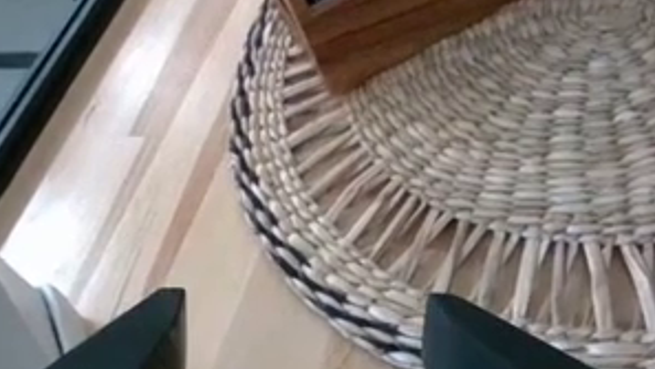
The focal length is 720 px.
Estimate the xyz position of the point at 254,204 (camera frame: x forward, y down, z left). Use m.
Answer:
(0.337, 0.009, 0.035)

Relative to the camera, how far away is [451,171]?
1.029ft

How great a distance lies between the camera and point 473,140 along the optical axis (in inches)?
12.62

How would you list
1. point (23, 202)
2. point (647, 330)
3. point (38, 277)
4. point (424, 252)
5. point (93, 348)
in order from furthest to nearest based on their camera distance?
point (23, 202), point (38, 277), point (424, 252), point (647, 330), point (93, 348)

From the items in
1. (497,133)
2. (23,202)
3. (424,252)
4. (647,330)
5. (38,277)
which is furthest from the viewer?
(23,202)

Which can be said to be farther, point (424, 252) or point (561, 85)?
point (561, 85)

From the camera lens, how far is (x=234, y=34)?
0.43 meters

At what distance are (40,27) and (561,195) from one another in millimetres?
2323

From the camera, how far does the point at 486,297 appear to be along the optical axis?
0.884 feet

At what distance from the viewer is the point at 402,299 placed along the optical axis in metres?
0.28

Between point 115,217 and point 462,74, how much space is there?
18.9cm

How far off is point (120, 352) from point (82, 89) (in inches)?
15.74

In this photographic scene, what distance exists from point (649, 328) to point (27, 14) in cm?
249.4

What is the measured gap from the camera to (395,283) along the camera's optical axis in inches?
11.27

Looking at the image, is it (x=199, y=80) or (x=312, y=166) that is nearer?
(x=312, y=166)

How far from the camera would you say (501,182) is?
0.989ft

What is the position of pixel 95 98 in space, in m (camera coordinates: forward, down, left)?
(0.438, -0.054, 0.146)

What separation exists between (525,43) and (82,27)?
0.29m

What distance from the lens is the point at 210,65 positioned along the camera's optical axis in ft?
1.38

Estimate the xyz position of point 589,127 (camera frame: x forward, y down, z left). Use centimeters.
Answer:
(30.5, -2.3, -10.6)

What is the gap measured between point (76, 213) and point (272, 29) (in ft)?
0.50

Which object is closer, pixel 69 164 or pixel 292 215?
pixel 292 215

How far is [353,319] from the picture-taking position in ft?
0.93
